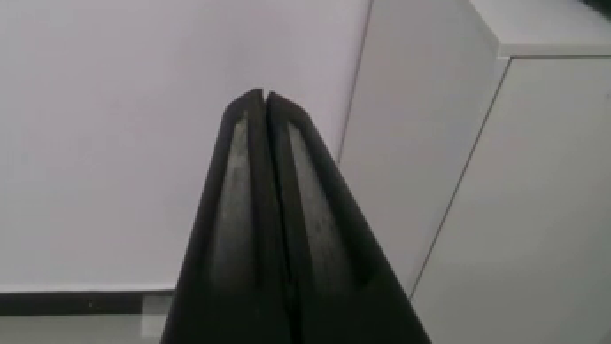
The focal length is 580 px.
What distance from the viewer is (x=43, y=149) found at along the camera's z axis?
80.2 cm

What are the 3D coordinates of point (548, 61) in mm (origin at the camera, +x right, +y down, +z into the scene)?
(164, -77, 425)

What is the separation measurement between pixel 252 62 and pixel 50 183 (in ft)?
1.224

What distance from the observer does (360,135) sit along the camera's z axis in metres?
0.774

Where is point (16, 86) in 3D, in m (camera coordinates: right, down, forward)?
(-0.380, -0.113, 0.717)

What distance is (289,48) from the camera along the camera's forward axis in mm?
744

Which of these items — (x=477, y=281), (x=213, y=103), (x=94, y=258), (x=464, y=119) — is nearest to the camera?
(x=464, y=119)

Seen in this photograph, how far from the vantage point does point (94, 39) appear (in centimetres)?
68.7

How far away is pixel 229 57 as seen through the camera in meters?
0.738

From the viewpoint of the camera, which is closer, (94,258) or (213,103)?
(213,103)

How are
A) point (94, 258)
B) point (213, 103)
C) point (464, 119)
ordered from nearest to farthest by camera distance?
1. point (464, 119)
2. point (213, 103)
3. point (94, 258)

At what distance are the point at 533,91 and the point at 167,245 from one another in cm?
71.2

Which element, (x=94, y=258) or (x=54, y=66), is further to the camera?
(x=94, y=258)

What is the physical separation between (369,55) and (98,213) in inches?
19.79

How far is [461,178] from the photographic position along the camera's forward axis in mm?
497

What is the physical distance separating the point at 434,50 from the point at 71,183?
1.927ft

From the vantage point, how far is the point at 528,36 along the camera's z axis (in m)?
0.422

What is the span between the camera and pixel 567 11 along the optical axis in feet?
1.483

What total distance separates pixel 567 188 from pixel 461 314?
0.202m

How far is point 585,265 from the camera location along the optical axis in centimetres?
63.4

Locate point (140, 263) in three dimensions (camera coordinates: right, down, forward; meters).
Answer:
(-0.297, 0.164, 1.026)

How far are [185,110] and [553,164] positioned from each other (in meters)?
0.470

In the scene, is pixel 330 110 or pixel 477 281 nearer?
pixel 477 281
